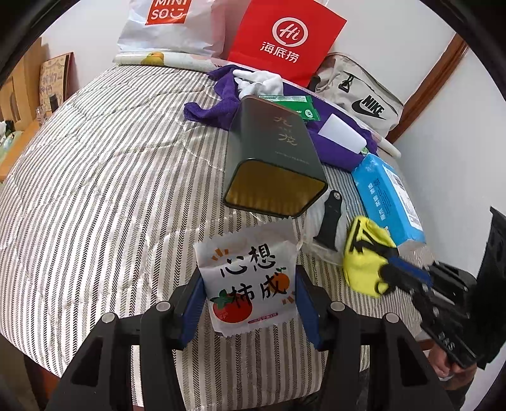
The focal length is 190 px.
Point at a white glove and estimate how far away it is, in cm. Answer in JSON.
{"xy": [259, 83], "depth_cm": 25.3}
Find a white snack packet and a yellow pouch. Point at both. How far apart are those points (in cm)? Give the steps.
White snack packet: pixel (246, 267), depth ≈ 10.0 cm
Yellow pouch: pixel (369, 244), depth ≈ 17.2 cm
Difference in the image plane ≈ 12.5 cm
Depth difference = 17.2 − 10.0 = 7.2 cm
Total distance = √(difference in the image plane² + depth difference²) = √(12.5² + 7.2²) = 14.4 cm
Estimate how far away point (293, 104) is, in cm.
28.3
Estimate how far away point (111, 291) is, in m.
0.108
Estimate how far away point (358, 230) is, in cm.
19.0
